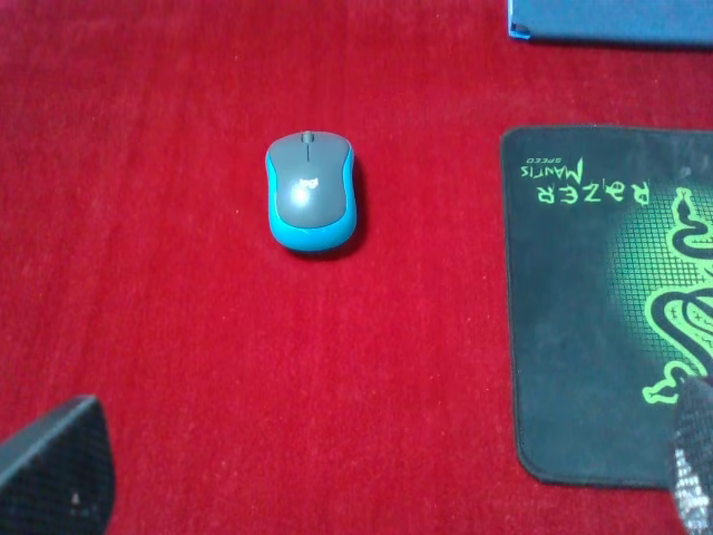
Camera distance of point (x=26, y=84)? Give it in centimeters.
It's about 50.3 cm away.

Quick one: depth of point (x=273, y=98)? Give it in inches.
19.5 in from the camera.

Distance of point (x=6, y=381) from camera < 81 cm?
Yes.

